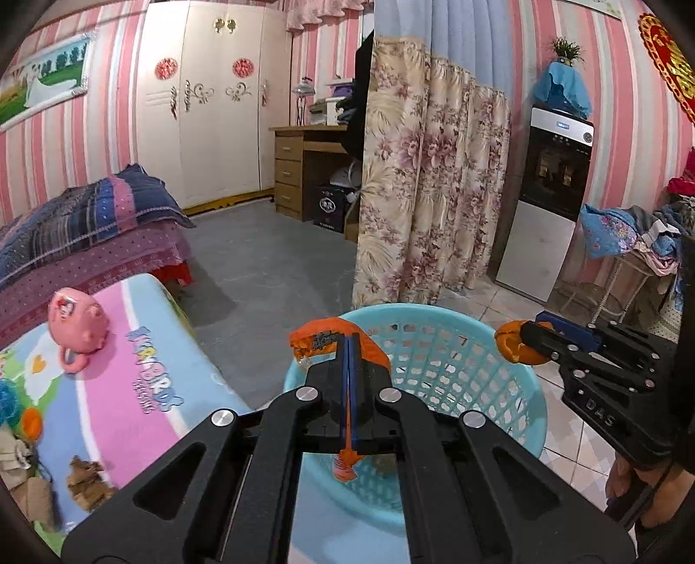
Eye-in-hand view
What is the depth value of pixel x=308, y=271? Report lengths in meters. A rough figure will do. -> approx. 1.4 m
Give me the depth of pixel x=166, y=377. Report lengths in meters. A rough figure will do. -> approx. 0.2 m
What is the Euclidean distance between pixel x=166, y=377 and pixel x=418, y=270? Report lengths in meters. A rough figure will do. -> approx. 0.8 m
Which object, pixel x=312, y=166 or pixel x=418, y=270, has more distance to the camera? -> pixel x=312, y=166
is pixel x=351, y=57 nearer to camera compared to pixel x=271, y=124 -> yep
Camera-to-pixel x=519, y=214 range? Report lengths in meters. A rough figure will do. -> approx. 1.1 m
